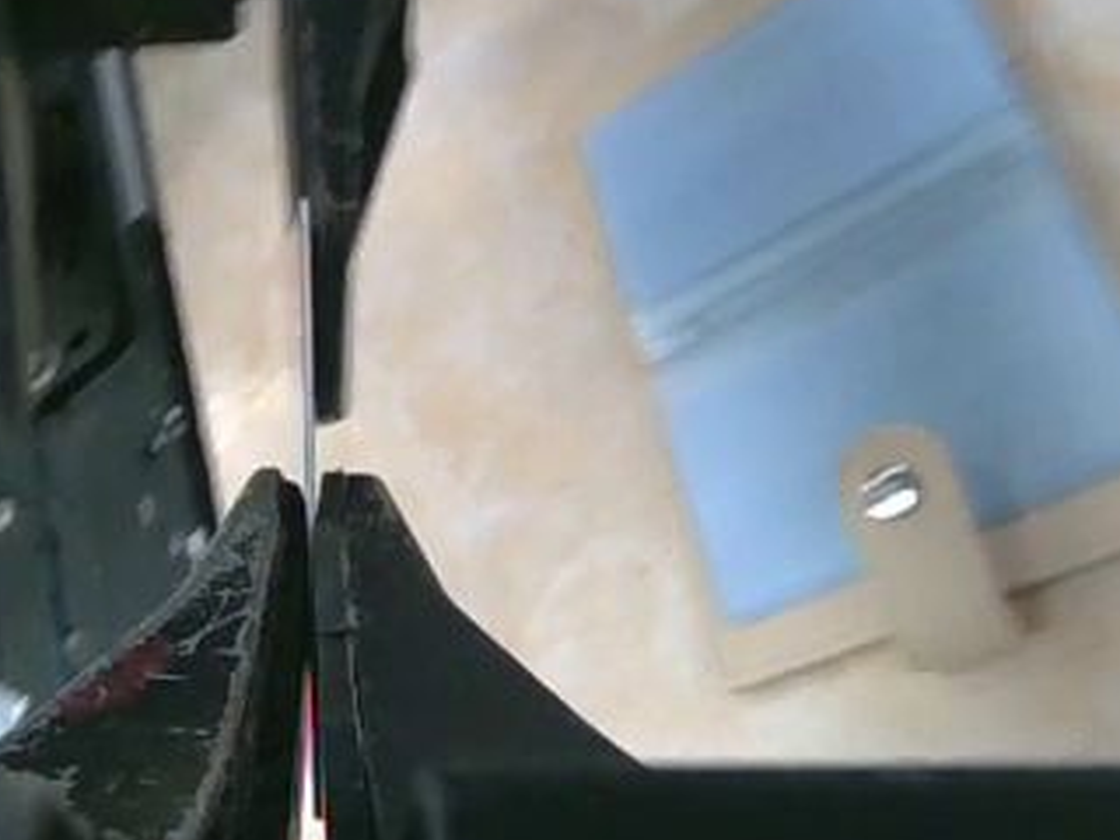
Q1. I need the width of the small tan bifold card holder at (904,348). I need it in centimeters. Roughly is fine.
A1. I'd say 10 cm.

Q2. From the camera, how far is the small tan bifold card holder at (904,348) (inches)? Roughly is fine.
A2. That's 12 in.

